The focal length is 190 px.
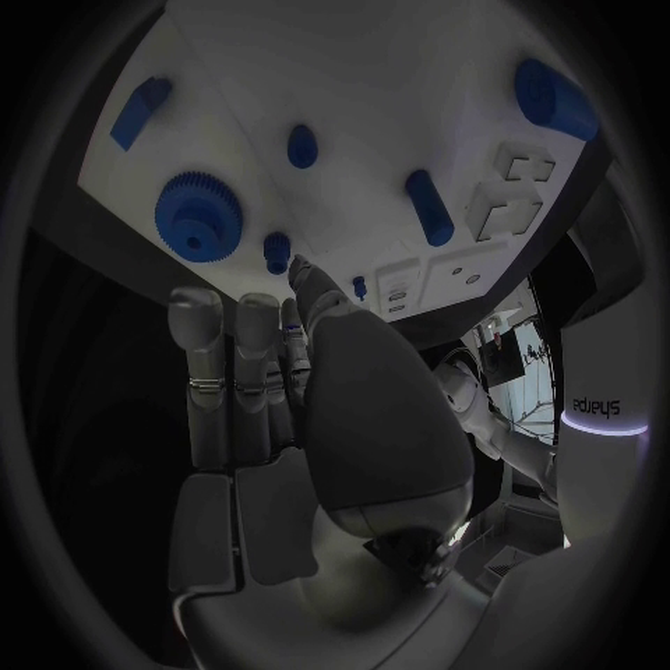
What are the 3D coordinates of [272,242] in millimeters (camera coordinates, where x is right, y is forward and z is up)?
(-45, 134, 57)

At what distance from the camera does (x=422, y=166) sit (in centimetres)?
8.6

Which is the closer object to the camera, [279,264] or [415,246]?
[279,264]

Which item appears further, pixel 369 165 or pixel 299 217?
pixel 299 217

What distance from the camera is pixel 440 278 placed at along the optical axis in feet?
0.711

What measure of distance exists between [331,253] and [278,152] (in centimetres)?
9.8

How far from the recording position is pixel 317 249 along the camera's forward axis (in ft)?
0.469

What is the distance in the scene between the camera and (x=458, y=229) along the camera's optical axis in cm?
15.1

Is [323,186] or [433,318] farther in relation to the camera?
[433,318]

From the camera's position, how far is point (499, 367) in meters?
1.237

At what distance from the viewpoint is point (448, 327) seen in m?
0.472

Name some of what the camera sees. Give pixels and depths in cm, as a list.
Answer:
- little blue stud (278, 251): 13.3 cm
- gear (197, 215): 8.6 cm

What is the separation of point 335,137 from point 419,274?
16.6 centimetres

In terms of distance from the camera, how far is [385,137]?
0.072m

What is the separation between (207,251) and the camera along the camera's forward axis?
0.359ft

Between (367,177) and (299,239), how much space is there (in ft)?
0.238

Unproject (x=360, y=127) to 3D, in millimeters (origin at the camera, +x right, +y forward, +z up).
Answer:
(14, 68, 79)

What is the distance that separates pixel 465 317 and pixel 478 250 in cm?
30.6
